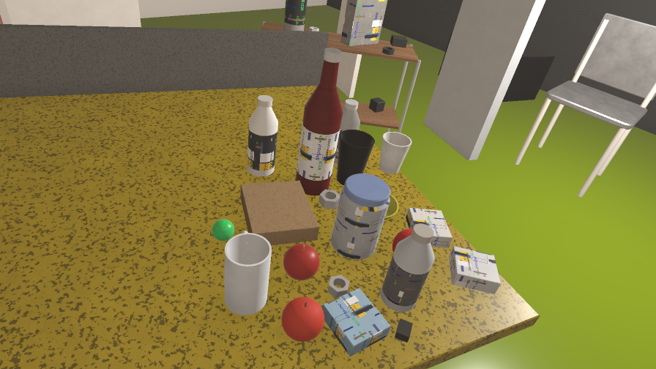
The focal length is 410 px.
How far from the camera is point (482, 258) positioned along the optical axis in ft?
2.459

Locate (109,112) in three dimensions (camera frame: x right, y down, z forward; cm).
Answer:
(-54.9, -18.1, 102.3)

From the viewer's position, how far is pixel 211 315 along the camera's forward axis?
60.2 cm

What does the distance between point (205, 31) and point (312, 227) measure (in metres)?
0.690

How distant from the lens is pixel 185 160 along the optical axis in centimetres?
90.6

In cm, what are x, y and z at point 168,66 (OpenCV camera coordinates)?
(-43.9, -32.6, 112.4)

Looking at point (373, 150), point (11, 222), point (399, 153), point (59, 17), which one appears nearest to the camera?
point (11, 222)

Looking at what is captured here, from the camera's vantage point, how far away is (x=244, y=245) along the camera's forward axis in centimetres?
61.0

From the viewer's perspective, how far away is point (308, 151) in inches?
32.06

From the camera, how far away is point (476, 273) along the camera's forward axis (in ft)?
2.347

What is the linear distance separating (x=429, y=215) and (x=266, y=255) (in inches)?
14.79

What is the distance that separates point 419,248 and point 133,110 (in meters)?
0.827

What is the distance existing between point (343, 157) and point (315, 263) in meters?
0.292

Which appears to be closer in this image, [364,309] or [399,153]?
[364,309]

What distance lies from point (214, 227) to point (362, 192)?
0.265 metres

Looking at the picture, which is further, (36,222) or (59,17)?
(59,17)

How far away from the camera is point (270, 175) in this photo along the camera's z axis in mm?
909

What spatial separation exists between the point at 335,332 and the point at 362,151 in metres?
0.388

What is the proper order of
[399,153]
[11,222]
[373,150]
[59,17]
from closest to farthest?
[11,222] → [399,153] → [373,150] → [59,17]

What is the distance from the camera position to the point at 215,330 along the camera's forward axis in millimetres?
584

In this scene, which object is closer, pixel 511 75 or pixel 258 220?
pixel 258 220

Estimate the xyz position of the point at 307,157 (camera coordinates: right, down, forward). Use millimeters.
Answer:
(-41, -55, 821)

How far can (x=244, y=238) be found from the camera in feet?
1.973
